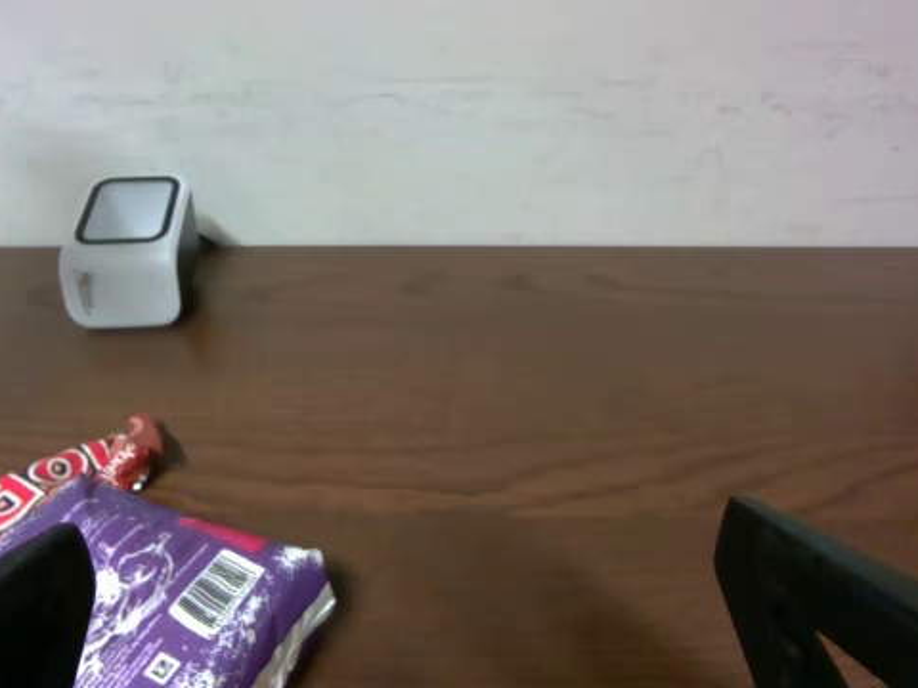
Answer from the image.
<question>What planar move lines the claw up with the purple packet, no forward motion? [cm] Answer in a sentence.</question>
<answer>Move the gripper 6 centimeters to the left and 9 centimeters down.</answer>
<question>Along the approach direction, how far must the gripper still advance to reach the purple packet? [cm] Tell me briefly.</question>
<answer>Roughly 8 centimeters.</answer>
